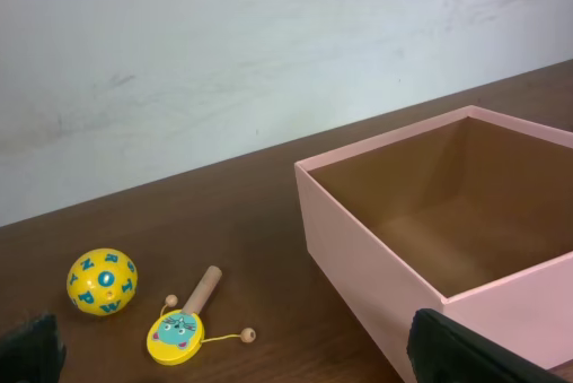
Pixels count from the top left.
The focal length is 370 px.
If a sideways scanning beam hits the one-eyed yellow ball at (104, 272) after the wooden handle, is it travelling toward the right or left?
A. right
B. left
B
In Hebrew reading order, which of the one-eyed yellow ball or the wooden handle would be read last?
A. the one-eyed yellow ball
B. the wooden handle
A
